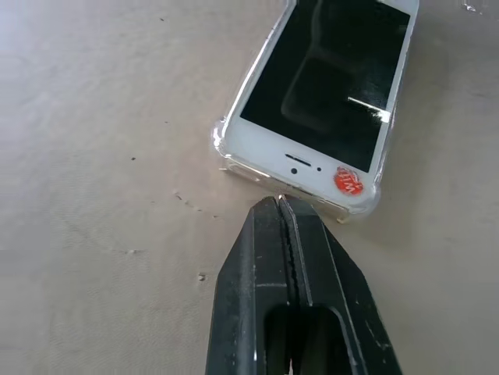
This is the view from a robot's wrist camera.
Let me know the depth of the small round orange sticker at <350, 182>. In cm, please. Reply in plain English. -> In camera coordinates, the small round orange sticker at <350, 182> has a depth of 10.8 centimeters.
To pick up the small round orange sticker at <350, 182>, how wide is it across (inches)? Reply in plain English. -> To grasp the small round orange sticker at <350, 182>, the gripper must open about 0.4 inches.
